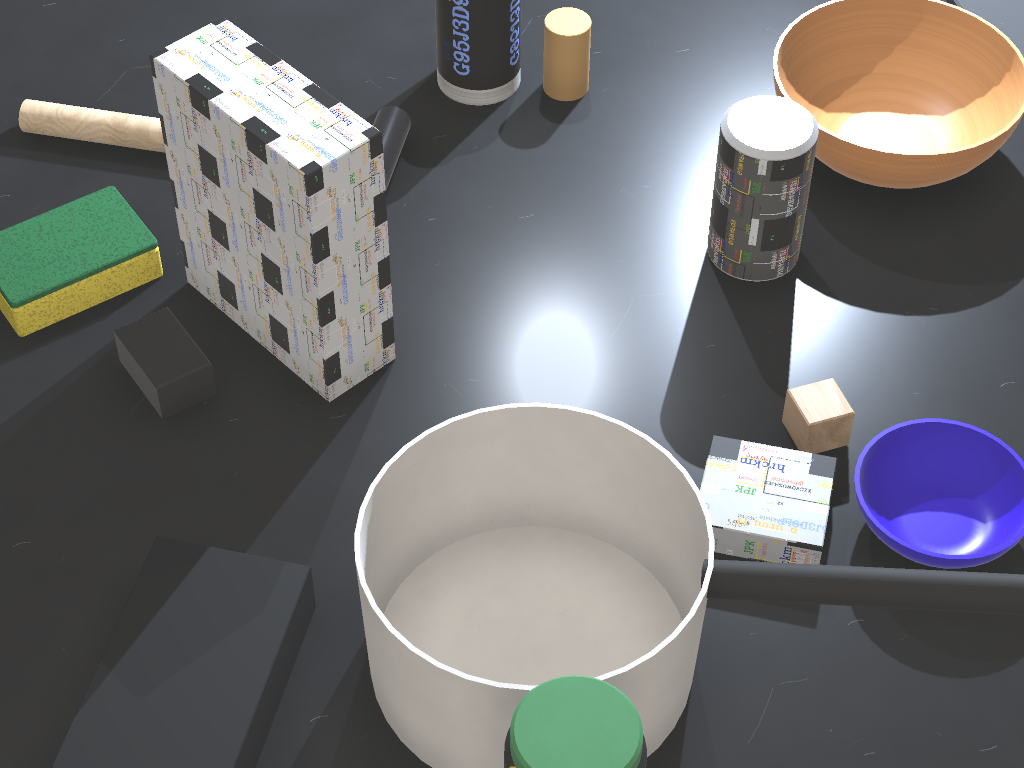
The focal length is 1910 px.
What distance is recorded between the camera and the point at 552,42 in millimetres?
1454

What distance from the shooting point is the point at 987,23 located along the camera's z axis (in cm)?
144.3

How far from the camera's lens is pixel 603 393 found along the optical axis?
1287 millimetres

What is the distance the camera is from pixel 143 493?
48.33 inches

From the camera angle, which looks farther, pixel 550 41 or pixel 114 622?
pixel 550 41

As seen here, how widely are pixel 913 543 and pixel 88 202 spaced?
621mm

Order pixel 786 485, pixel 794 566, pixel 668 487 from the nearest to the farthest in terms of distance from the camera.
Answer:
pixel 794 566 → pixel 668 487 → pixel 786 485

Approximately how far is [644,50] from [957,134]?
0.258m

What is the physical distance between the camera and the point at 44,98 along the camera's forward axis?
1.491m

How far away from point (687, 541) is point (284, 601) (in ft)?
0.782

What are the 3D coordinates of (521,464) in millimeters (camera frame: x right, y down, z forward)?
(6, 49, 1163)

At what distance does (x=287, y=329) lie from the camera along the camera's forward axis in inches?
49.92

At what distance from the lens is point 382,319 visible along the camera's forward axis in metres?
1.269

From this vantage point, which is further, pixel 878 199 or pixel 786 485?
pixel 878 199

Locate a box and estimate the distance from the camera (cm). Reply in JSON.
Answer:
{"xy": [278, 205], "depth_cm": 117.9}

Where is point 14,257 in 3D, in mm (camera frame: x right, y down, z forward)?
(-344, -88, 1323)

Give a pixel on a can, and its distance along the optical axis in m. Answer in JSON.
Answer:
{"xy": [761, 187], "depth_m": 1.288}

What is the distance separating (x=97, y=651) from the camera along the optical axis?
1.146 metres

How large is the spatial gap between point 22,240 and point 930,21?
0.701 metres
